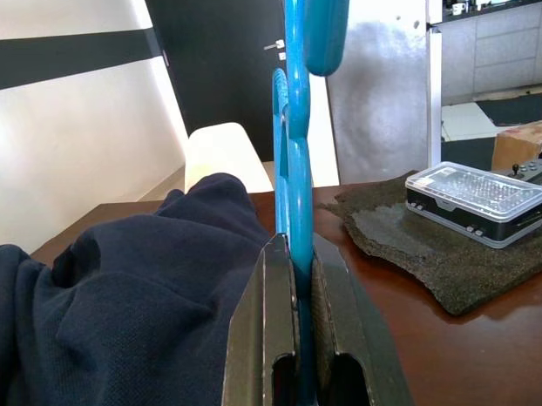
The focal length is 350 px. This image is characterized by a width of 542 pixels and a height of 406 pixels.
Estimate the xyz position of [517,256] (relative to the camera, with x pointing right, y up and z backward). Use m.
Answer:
(0.267, -0.058, -0.378)

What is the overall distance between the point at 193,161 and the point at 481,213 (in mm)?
925

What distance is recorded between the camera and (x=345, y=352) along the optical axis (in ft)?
0.210

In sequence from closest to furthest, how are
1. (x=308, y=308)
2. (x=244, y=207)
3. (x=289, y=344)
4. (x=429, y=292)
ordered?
(x=289, y=344), (x=308, y=308), (x=244, y=207), (x=429, y=292)

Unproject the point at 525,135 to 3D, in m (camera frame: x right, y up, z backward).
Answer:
(0.946, 0.250, -1.290)

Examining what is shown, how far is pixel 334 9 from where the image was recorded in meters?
0.073

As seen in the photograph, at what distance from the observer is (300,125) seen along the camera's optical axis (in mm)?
86

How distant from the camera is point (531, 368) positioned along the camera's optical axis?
285 millimetres

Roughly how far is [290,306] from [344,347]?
0.53 inches

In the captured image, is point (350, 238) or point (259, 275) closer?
point (259, 275)

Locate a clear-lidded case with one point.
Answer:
(477,199)

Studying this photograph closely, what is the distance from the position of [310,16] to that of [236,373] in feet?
0.241

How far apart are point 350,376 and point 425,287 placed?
14.23 inches

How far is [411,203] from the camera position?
486 mm

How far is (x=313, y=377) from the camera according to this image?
0.266 ft

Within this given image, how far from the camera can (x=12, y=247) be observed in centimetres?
22.9

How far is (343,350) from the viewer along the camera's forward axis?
6.4 centimetres

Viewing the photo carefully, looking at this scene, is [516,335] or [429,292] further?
[429,292]
